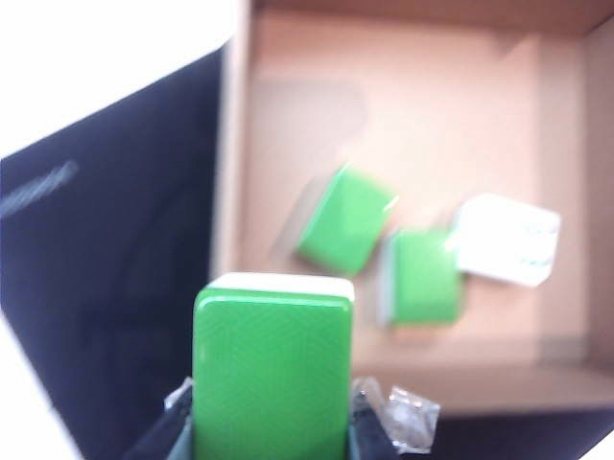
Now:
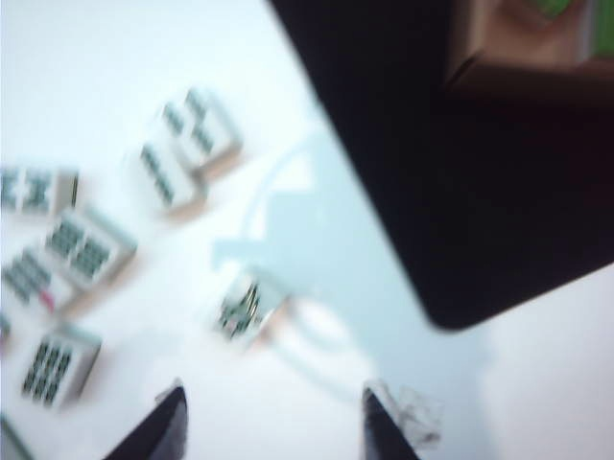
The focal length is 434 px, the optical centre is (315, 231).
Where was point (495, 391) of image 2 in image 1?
out of view
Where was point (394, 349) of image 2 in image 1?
out of view
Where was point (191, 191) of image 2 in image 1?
out of view
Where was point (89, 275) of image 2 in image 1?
out of view
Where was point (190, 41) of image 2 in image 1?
out of view
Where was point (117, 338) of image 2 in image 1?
out of view
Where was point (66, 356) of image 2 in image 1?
out of view
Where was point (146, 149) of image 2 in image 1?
out of view
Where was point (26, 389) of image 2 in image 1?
out of view
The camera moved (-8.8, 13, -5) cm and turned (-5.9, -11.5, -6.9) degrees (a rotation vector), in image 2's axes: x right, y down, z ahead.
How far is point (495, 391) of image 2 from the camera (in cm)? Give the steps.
Same point in image 1: out of view, so can't triangulate
Depth ≈ 27.7 cm
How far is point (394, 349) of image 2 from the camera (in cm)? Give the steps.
Same point in image 1: out of view, so can't triangulate
Depth ≈ 27.9 cm
